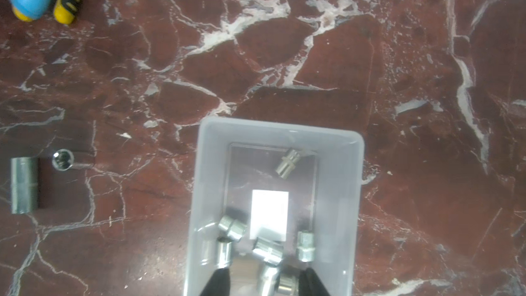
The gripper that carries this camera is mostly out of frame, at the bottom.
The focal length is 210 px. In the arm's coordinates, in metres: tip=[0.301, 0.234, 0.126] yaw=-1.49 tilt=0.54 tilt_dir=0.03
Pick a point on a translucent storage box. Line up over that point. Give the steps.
Translucent storage box: pixel (242, 147)
Spot straight below the gripper: (260, 223)
Offset right in the image ≈ -0.019 m
Offset up in the image ≈ 0.070 m
Image right, in the arm's axes = (cos(yaw), sin(yaw)) = (cos(-1.49), sin(-1.49)) = (0.081, -0.997)
Image up, in the arm's axes = (-sin(yaw), cos(yaw)) = (0.997, 0.081)
Move = offset right × image right + offset up × image up = -0.019 × (0.081, -0.997) + 0.070 × (0.997, 0.081) = (0.068, 0.025) m
New position = tip + move = (0.301, 0.234) + (0.068, 0.025) = (0.369, 0.259) m
Length of the move = √(0.068² + 0.025²) = 0.072 m
Lined up already (within 0.02 m)? 0.072 ≥ 0.02, so no
